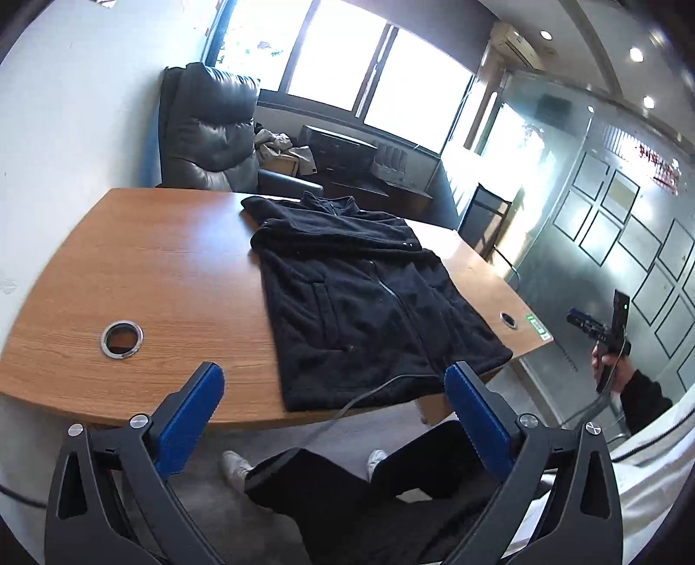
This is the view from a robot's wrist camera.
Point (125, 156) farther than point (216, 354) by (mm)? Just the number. 315
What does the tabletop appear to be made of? The tabletop appears to be made of wood or a wood-effect laminate.
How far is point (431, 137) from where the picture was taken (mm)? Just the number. 2227
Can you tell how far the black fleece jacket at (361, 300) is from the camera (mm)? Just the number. 464
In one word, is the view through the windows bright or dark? Bright
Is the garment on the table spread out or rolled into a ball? It is spread out across the table, with its upper part folded over.
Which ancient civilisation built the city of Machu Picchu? The Inca civilisation
